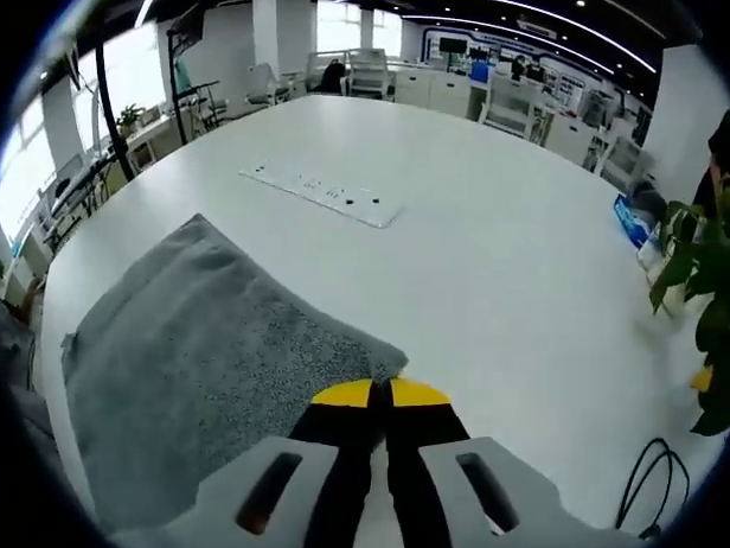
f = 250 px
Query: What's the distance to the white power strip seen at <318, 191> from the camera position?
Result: Around 32.9 centimeters.
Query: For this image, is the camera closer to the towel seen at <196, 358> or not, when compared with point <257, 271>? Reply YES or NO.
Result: YES
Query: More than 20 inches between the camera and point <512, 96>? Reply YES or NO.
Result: YES
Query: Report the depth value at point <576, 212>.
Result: I'd say 32.1 centimeters.
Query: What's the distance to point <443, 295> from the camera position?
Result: Estimated at 21.9 centimeters.
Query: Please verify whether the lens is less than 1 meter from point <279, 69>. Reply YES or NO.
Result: NO
